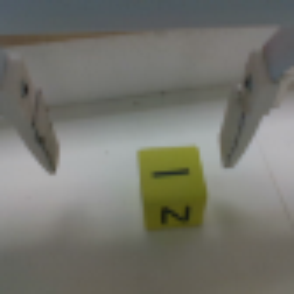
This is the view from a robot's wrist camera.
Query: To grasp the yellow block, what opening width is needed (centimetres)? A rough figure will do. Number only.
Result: 3
